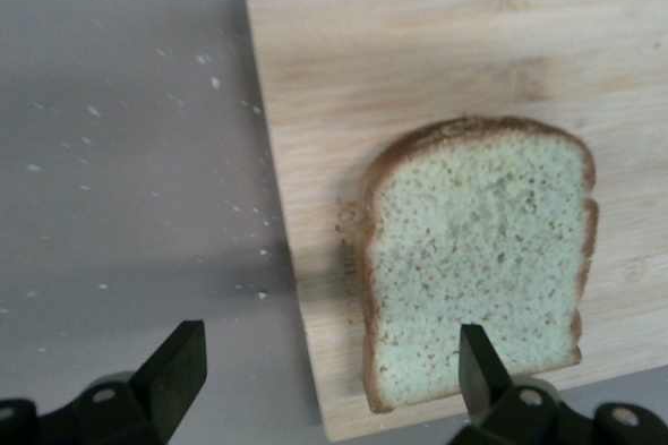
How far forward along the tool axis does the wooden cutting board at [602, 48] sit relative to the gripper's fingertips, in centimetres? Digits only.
3.1
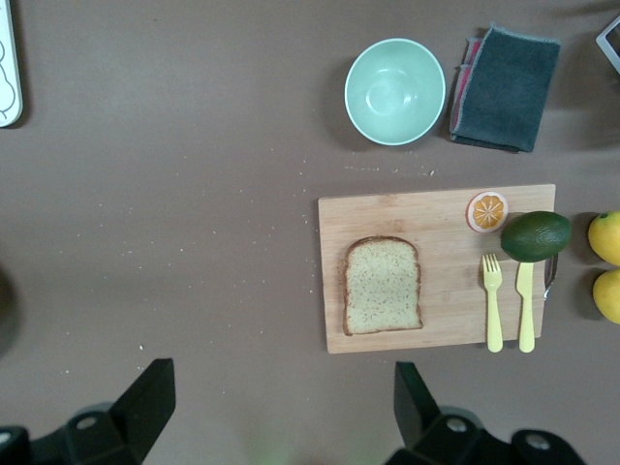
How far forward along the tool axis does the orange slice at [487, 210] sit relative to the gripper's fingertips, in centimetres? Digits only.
35.7
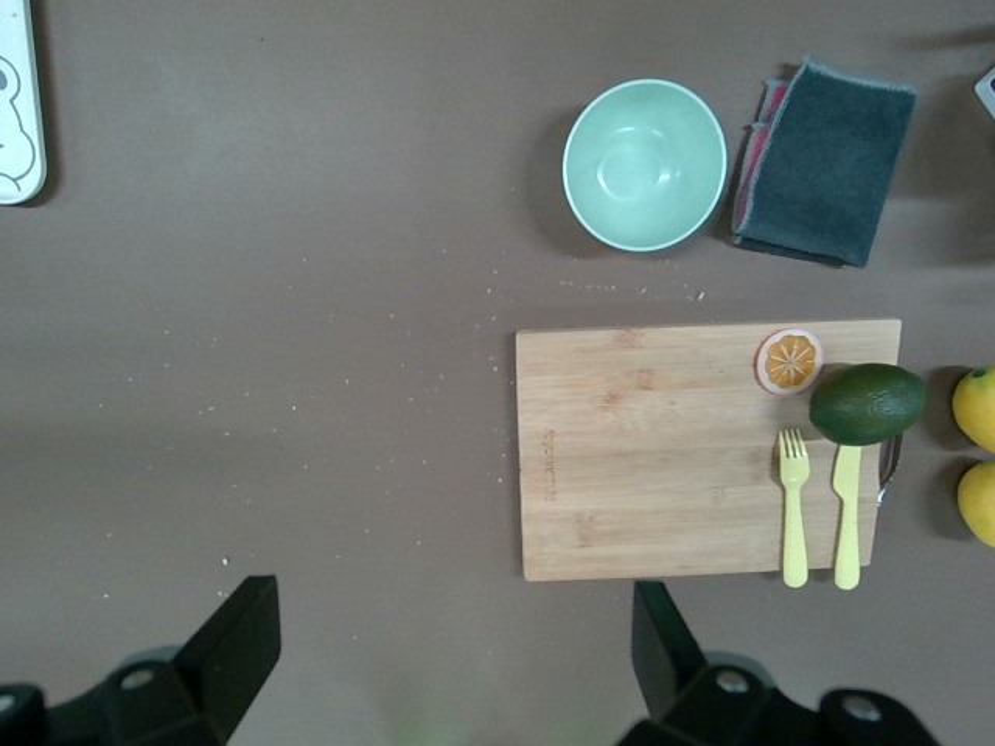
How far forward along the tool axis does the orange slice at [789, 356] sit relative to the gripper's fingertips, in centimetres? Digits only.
34.9
